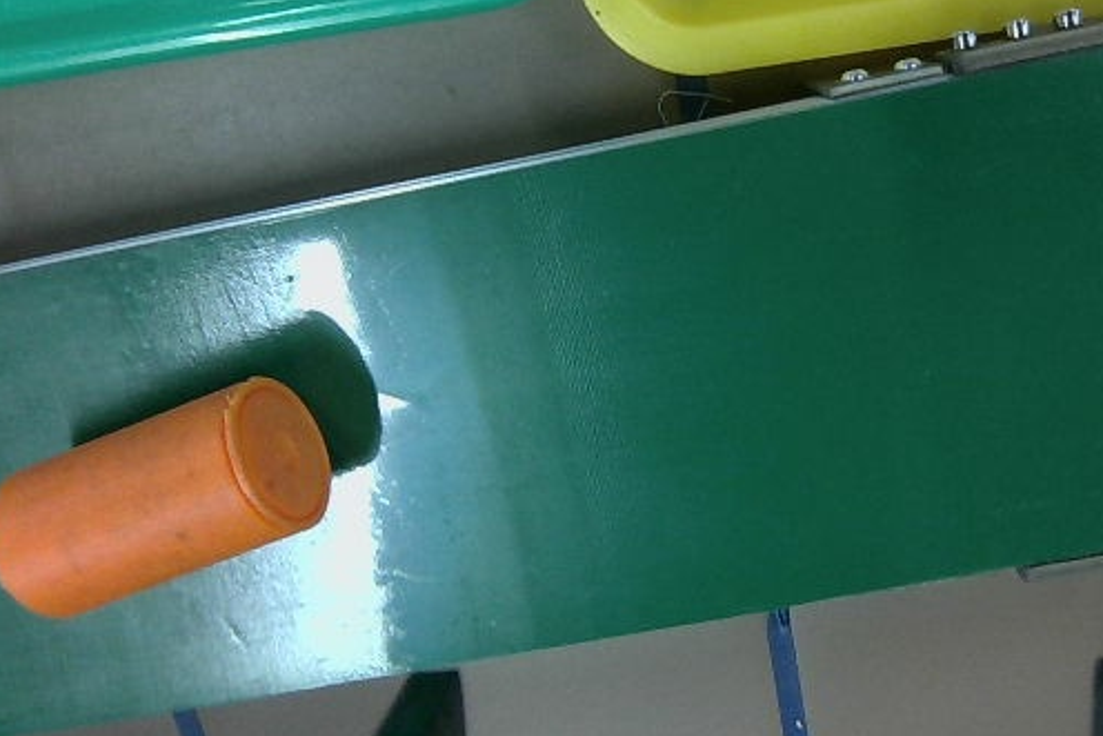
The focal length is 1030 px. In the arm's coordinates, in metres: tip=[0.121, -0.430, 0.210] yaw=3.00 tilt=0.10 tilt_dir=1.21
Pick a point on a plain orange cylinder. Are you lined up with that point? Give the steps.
Plain orange cylinder: pixel (219, 476)
Spot straight below the gripper: (748, 404)
Gap right in the image ≈ -0.144 m
Gap up in the image ≈ -0.008 m
Image right, in the arm's axes = (cos(yaw), sin(yaw)) = (cos(3.00), sin(3.00)) = (-0.990, 0.141)
Image up, in the arm's axes = (-sin(yaw), cos(yaw)) = (-0.141, -0.990)
Move = gap right × image right + gap up × image up = -0.144 × (-0.990, 0.141) + (-0.008) × (-0.141, -0.990) = (0.144, -0.012) m
Target = tip + move = (0.121, -0.430) + (0.144, -0.012) = (0.265, -0.442) m
Length of the move = √(0.144² + (-0.012)²) = 0.144 m
Lined up (within 0.02 m)? 0.144 ≥ 0.02, so no
